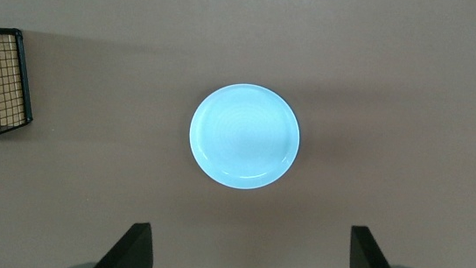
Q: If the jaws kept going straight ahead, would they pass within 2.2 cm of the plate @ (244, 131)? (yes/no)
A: no
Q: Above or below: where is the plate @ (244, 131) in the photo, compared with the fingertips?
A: The plate @ (244, 131) appears above the fingertips in the photo.
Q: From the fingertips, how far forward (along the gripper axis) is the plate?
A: 42.2 cm or so.
